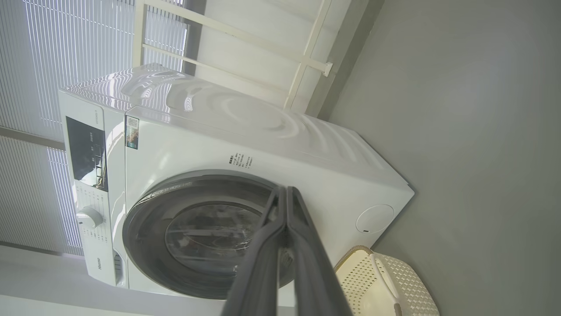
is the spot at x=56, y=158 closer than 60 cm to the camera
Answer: no
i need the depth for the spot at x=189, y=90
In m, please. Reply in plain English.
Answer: The camera sees the spot at x=189, y=90 at a depth of 0.605 m.
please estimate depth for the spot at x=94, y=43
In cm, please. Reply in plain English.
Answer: The spot at x=94, y=43 appears at a camera distance of 120.8 cm.
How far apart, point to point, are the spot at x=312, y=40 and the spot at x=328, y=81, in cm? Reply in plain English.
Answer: The distance separating the spot at x=312, y=40 and the spot at x=328, y=81 is roughly 23.7 cm.
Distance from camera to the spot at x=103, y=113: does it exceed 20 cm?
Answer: yes
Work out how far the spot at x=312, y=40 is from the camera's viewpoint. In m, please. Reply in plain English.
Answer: In camera coordinates, the spot at x=312, y=40 has a depth of 1.186 m.
